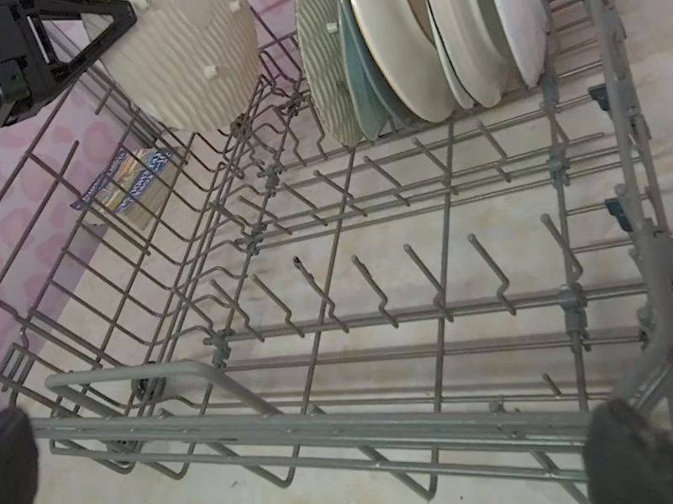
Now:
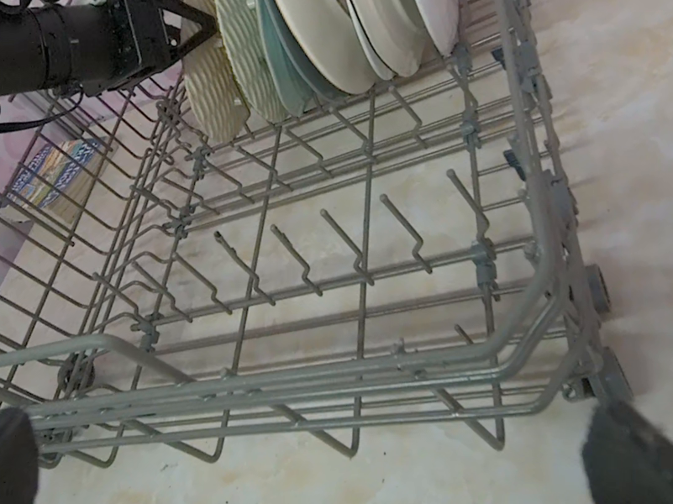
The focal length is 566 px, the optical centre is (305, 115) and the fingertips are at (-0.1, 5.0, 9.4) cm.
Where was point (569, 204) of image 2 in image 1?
out of view
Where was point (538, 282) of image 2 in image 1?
[655, 352]
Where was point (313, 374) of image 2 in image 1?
[397, 421]
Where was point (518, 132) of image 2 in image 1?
[622, 178]
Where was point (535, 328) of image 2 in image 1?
[648, 396]
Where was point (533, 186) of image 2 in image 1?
[641, 239]
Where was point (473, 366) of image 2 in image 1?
[581, 435]
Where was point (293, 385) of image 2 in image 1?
[375, 429]
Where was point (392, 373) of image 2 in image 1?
[482, 429]
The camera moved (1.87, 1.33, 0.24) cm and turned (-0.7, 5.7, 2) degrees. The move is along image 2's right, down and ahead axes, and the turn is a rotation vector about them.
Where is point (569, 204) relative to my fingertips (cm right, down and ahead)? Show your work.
In image 1: out of view, so can't triangulate
Depth by eye ≈ 30.7 cm
Right of the camera ≈ 14.3 cm
Down from the camera ≈ 4.5 cm
Offset = (right, down, depth) - fingertips = (14.3, 4.5, 30.7) - (-0.1, 5.0, 9.4) = (14.4, -0.5, 21.3) cm
Is that point where the fingertips would close? no
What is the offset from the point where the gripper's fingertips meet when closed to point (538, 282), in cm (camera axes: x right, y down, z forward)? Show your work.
In image 1: (655, 352)
Lens distortion: small
Without the rotation = (655, 352) rotated by (0.7, -5.7, -2) degrees = (587, 321)
Disparity in x = 587 - 538 = 49 px
Pixels from centre = 587 - 305 = 282 px
Depth = (focal length × move right - pixels from centre × move ahead) / disparity = (566 × 1.87 - 282 × 0.24) / 49 = (1058.42 - 67.68) / 49 = 990.74 / 49 = 20.2 cm
Right of the camera ≈ 8.3 cm
Down from the camera ≈ 5.6 cm
Offset = (right, down, depth) - fingertips = (8.3, 5.6, 20.2) - (-0.1, 5.0, 9.4) = (8.4, 0.6, 10.8) cm
Is that point where the fingertips would close? no
